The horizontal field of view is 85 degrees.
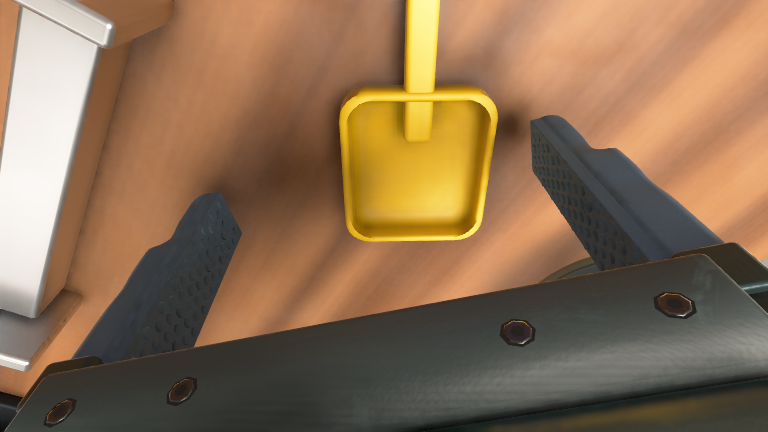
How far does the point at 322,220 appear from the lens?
0.604 ft

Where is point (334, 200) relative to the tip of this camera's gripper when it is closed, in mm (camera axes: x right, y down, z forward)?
(-18, 6, 27)

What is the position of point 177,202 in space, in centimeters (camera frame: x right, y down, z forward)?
(-8.7, -0.6, 17.7)

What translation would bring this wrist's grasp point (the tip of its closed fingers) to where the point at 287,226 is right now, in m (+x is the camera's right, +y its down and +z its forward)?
(-0.039, 0.017, 0.033)

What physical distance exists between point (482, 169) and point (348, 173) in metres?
0.050

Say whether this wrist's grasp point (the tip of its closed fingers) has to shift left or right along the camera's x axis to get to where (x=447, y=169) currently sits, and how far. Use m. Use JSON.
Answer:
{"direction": "right", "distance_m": 0.028}

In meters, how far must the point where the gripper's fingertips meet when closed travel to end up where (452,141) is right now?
0.035

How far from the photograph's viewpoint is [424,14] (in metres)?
0.127

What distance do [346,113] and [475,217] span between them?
66 mm

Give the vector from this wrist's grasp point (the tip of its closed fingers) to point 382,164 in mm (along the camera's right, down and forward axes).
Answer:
(2, -7, 14)

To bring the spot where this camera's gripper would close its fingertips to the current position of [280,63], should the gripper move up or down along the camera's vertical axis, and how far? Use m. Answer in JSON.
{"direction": "up", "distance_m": 0.040}

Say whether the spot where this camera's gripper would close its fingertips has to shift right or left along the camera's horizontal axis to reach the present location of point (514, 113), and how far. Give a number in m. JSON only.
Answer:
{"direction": "right", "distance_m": 0.052}

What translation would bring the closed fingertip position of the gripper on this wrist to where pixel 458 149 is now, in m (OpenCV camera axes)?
(0.032, -0.013, 0.012)

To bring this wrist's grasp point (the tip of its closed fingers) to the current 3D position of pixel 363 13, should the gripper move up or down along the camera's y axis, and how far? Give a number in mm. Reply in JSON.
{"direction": "up", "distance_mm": 54}

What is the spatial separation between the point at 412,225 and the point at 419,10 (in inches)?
3.30

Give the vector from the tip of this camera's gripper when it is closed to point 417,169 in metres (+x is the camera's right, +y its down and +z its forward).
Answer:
(0.016, -0.006, 0.016)

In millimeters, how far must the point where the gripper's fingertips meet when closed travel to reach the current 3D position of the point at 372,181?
19

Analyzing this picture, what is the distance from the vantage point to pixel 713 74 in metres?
0.153

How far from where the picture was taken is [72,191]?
153 millimetres

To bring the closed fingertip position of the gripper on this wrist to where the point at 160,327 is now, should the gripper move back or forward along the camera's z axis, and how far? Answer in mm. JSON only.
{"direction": "back", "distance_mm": 47}
